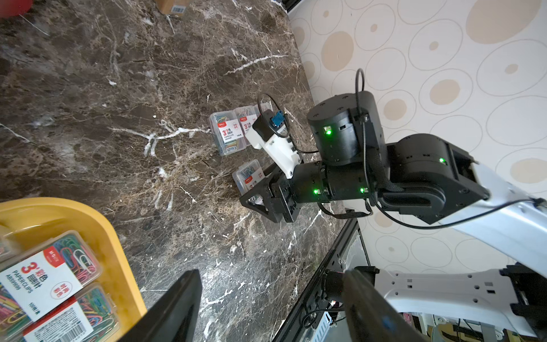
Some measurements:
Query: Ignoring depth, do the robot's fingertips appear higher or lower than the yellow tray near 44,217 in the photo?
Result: Lower.
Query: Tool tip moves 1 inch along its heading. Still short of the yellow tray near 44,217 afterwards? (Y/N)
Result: Y.
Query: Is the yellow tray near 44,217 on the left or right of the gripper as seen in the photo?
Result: Left.
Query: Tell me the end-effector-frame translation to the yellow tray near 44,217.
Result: Left 20.7 cm, down 2.6 cm, forward 7.5 cm.
